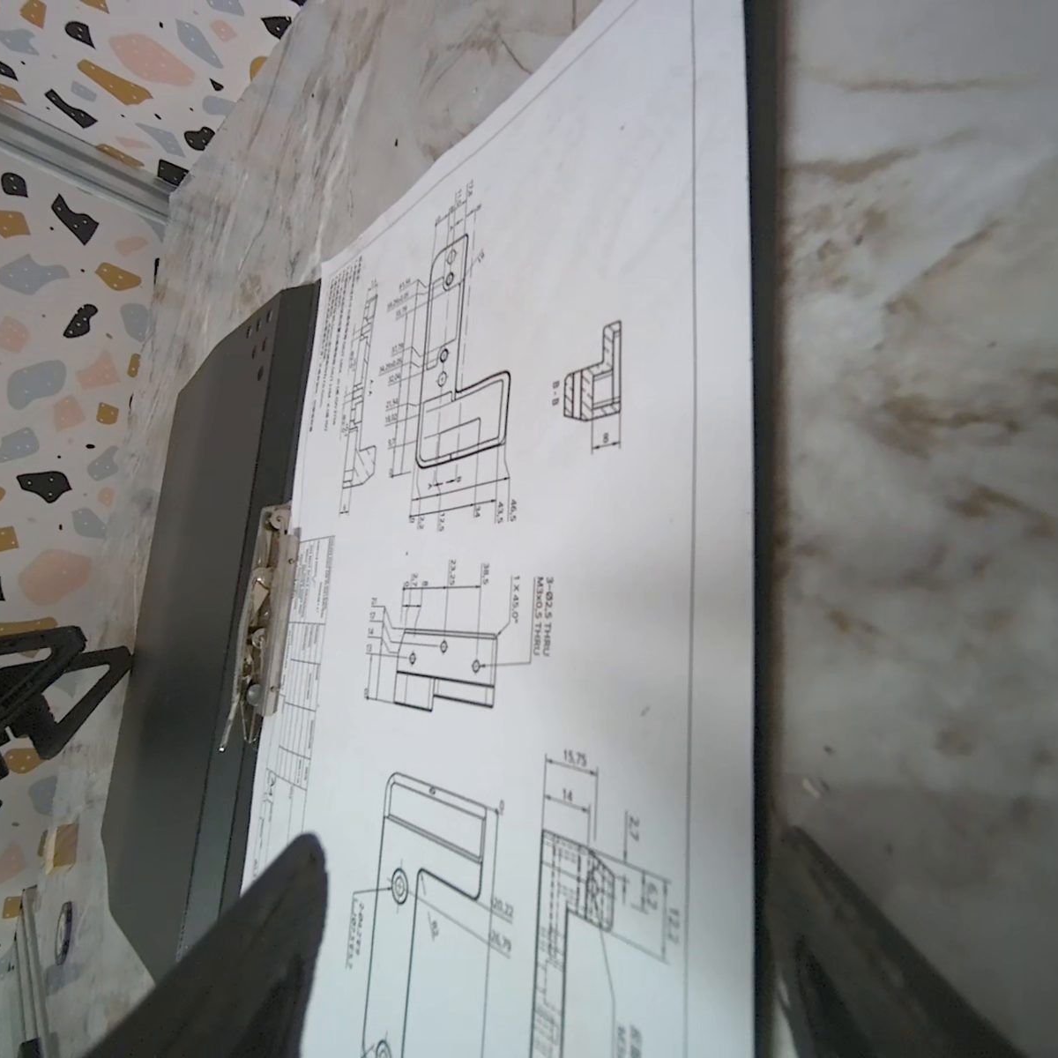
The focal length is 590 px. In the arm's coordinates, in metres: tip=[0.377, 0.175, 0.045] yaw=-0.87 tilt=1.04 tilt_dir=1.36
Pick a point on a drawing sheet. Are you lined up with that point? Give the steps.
Drawing sheet: pixel (505, 733)
Where the gripper would land, going straight down: (650, 834)
Error right in the picture ≈ -0.042 m
Error up in the picture ≈ 0.017 m
Picture right, in the arm's axes = (cos(yaw), sin(yaw)) = (cos(-0.87), sin(-0.87)) = (0.645, -0.764)
Picture up, in the arm's axes = (-sin(yaw), cos(yaw)) = (0.764, 0.645)
Move = error right * picture right + error up * picture up = -0.042 * (0.645, -0.764) + 0.017 * (0.764, 0.645) = (-0.014, 0.043) m
New position = tip + move = (0.377, 0.175) + (-0.014, 0.043) = (0.363, 0.218) m
Length of the move = sqrt((-0.014)^2 + 0.043^2) = 0.045 m
Lined up (within 0.02 m)? 0.045 >= 0.02, so no
